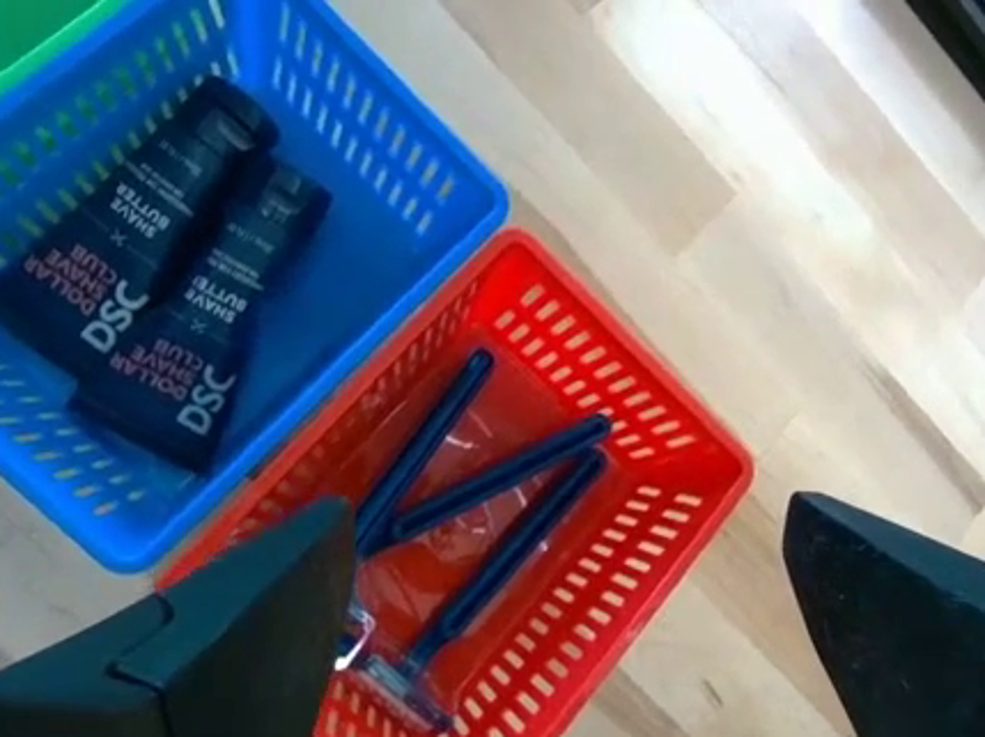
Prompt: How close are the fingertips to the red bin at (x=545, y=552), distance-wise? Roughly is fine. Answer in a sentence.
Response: The straight-line distance between the gripper tips and the red bin at (x=545, y=552) is 17 cm.

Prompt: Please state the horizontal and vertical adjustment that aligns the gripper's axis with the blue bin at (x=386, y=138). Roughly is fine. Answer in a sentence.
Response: The alignment correction needed for the blue bin at (x=386, y=138) in the gripper's frame is 5 cm left and 5 cm up.

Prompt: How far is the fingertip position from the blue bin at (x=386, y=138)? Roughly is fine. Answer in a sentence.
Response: The separation between the fingertips and the blue bin at (x=386, y=138) measures 18 cm.

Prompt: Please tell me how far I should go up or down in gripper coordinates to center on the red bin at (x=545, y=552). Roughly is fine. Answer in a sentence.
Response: The gripper's vertical error to the red bin at (x=545, y=552), expressed in its own frame, is 9 cm down.

